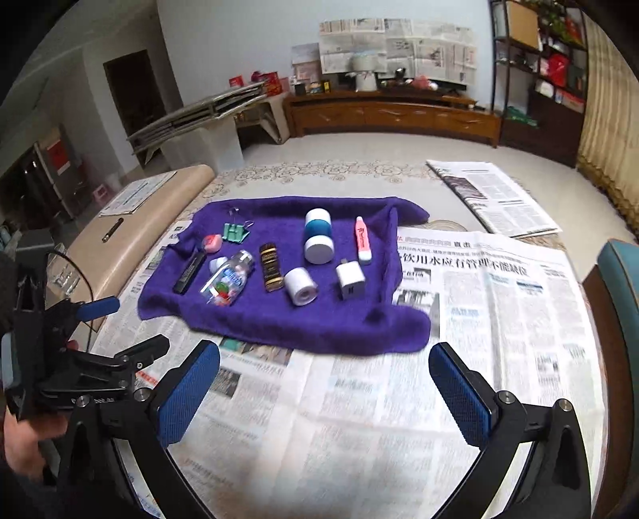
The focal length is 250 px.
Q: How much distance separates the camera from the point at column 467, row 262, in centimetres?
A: 28.7
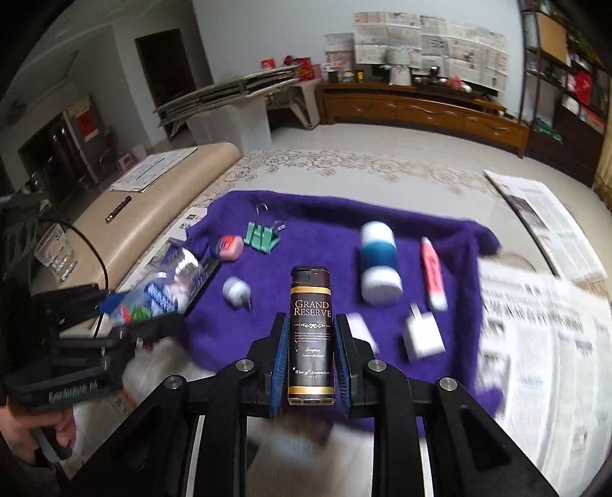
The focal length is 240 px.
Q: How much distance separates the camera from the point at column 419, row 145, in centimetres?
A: 137.4
